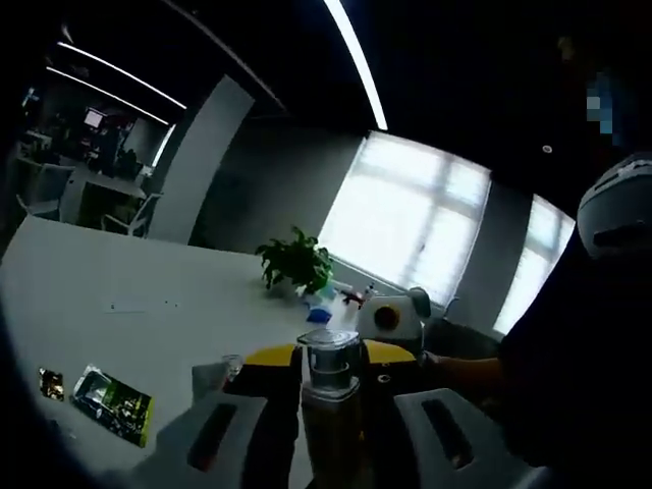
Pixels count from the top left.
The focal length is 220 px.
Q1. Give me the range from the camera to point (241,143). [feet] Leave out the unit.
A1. 11.0

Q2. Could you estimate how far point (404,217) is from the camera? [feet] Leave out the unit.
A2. 7.9

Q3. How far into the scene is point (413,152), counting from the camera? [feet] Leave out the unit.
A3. 7.9

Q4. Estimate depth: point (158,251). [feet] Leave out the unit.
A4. 2.6

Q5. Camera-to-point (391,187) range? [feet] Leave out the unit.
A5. 8.1

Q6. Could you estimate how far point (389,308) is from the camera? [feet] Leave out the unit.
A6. 0.7

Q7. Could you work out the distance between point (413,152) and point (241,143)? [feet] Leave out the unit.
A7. 9.4

